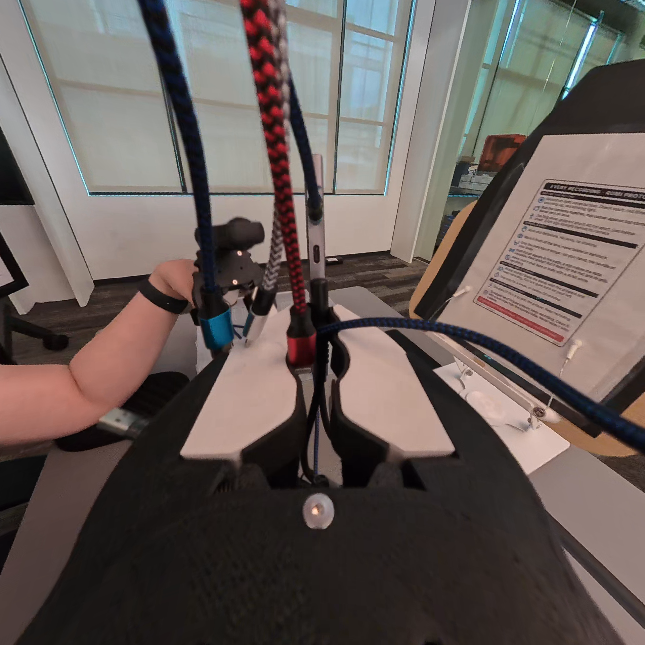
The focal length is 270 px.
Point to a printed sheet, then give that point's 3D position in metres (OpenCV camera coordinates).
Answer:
(558, 265), at (0.293, -0.071, 0.336)

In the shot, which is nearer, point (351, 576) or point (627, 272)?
point (351, 576)

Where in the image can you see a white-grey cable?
(275, 251)

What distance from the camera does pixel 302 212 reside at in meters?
3.003

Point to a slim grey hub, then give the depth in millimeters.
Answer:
[315,241], 117 millimeters

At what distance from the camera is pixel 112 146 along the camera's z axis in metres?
2.137

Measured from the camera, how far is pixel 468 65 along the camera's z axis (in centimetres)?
270.8

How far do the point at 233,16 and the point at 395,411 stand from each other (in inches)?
126.92

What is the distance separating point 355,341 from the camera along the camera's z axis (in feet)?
0.333

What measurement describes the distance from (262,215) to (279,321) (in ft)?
9.780

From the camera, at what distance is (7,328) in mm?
1182

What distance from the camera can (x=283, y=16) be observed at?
1.94 inches

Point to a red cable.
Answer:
(279,174)

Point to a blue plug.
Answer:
[216,328]

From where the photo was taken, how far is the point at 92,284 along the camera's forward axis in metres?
2.383

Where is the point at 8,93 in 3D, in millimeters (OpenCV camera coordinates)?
(-1964, -1431, 1691)

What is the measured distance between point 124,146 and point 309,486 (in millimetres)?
2900

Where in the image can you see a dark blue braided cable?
[303,140]

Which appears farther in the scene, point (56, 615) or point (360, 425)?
point (360, 425)

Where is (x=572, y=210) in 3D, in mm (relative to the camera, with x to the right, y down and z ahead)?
(303, -135, 328)

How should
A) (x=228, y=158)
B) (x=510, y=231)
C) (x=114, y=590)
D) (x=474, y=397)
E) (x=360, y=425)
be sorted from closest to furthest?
(x=114, y=590)
(x=360, y=425)
(x=510, y=231)
(x=474, y=397)
(x=228, y=158)

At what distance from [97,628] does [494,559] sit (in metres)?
0.060

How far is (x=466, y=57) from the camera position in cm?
269.9
